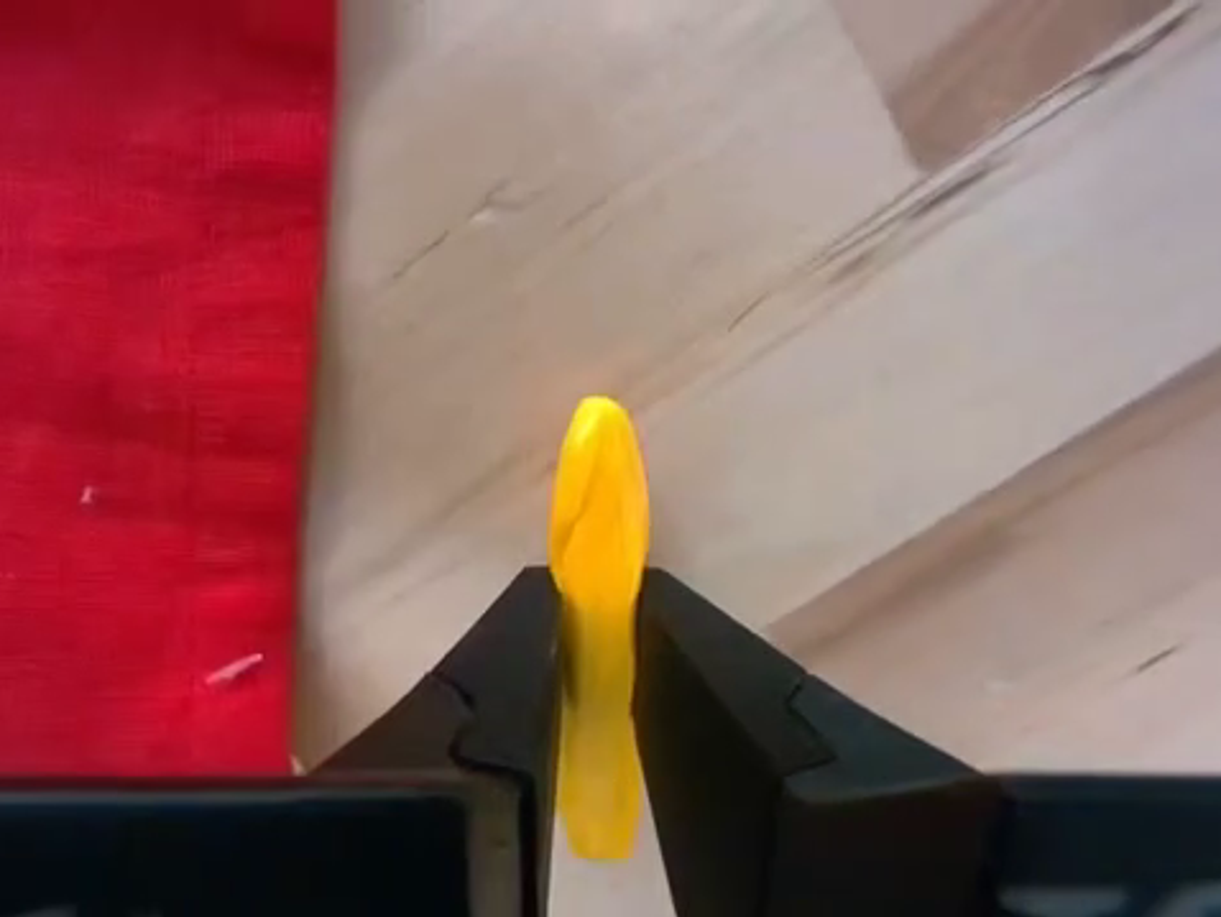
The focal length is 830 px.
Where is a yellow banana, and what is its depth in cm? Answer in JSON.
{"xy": [599, 553], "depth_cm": 10.2}
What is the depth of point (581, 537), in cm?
10.2
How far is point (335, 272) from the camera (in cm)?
10.0
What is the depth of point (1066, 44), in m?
0.10
